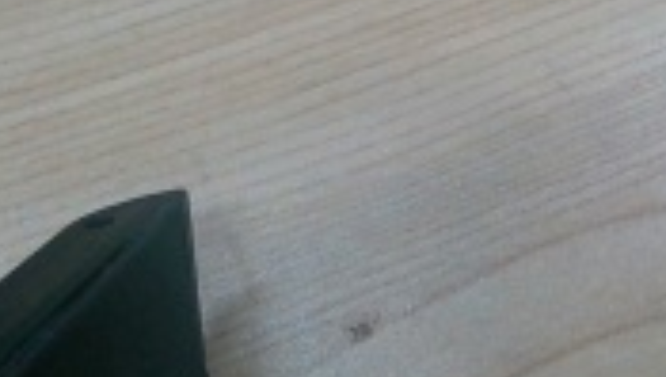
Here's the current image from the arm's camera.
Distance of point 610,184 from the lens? 111 mm
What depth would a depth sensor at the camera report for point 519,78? 121 mm
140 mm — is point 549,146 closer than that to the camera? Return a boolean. true
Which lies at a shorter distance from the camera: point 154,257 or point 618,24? point 154,257
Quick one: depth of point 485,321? 105 mm
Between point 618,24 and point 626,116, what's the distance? 16 mm
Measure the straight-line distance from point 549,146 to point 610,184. 10 mm
